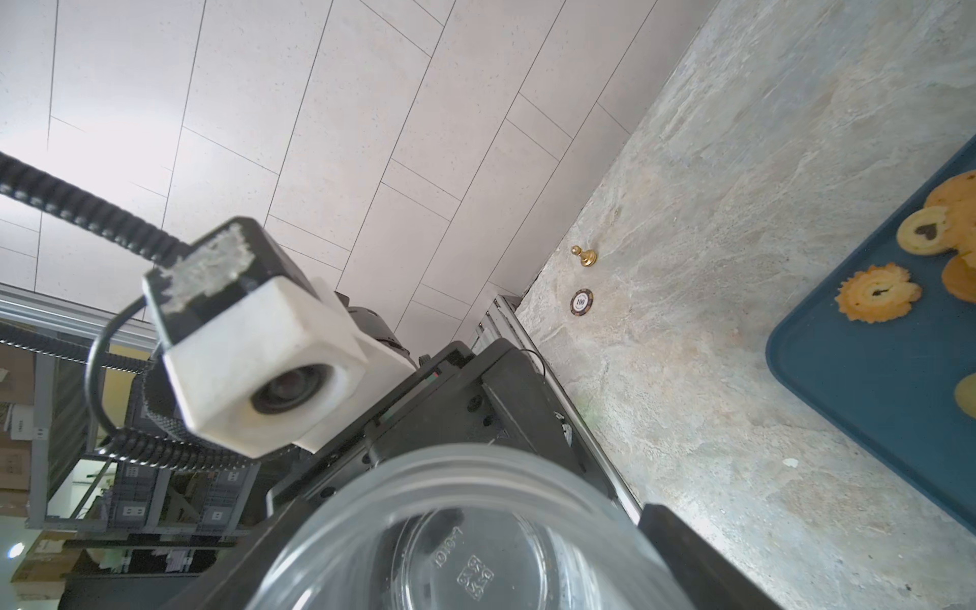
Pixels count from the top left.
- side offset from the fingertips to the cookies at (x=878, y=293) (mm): right: 301
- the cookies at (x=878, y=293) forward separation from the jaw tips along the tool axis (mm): 178
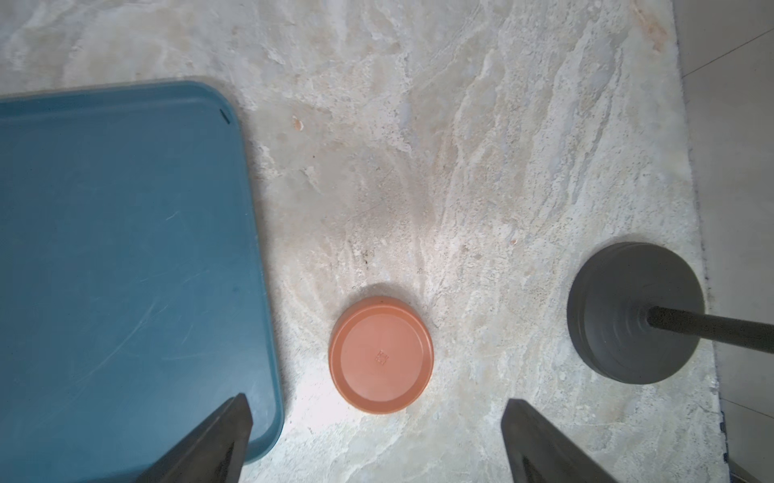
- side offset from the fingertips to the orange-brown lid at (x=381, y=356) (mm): right: 3
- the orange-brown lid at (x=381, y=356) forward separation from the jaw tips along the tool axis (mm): 91
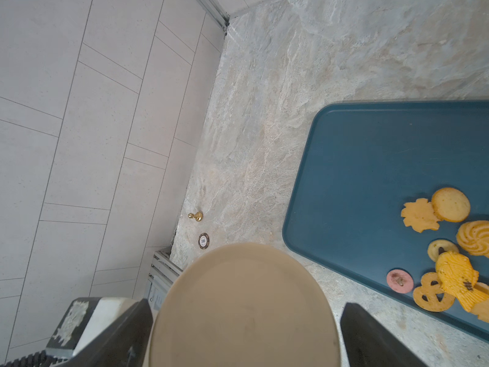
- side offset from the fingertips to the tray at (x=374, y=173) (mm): right: 211
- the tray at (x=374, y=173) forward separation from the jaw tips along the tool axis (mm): 256
